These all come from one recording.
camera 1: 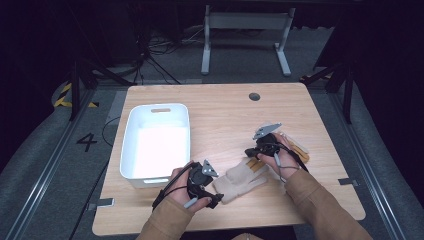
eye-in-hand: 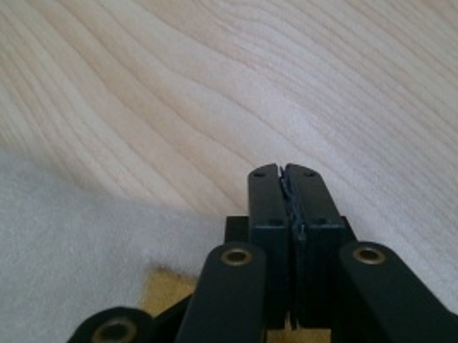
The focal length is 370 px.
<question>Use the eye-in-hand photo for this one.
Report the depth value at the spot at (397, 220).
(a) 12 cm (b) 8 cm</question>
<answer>a</answer>
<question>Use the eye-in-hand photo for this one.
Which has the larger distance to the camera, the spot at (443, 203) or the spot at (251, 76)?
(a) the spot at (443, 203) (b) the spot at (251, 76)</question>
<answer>b</answer>
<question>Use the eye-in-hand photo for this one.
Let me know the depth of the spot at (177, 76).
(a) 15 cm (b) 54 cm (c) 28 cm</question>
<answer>a</answer>
